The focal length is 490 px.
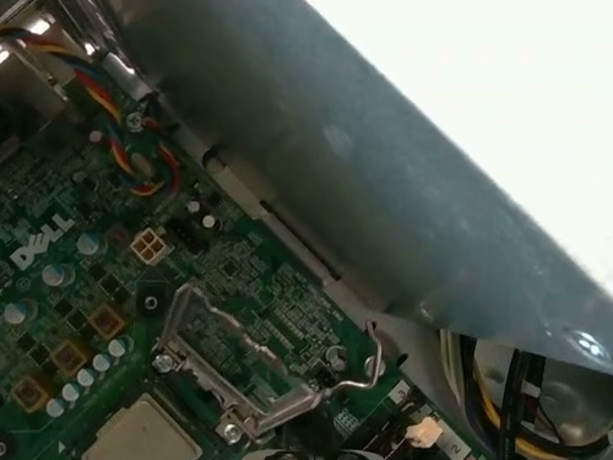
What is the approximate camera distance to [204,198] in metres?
0.188

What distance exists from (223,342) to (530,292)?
13.9 centimetres

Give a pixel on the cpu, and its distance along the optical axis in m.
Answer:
[140, 442], 0.170 m

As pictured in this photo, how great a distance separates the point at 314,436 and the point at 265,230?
8.0cm

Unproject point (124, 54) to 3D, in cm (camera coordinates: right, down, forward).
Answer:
(-7.0, -6.7, 18.1)

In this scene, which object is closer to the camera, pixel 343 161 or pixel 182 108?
pixel 343 161

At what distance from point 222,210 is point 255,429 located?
0.084 metres

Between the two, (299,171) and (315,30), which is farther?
(299,171)

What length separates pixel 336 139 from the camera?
0.076 metres

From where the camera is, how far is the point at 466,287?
8.2 centimetres

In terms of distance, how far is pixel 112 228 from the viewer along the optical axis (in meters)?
0.183

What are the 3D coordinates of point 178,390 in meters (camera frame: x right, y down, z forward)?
(-0.048, 0.060, 0.178)

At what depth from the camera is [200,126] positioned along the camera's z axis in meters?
0.180

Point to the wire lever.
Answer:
[379,361]

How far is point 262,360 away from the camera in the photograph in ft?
0.606

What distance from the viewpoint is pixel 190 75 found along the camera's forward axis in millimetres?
124

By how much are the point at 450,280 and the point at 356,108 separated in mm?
39

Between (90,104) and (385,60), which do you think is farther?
(90,104)

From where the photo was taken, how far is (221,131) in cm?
15.3
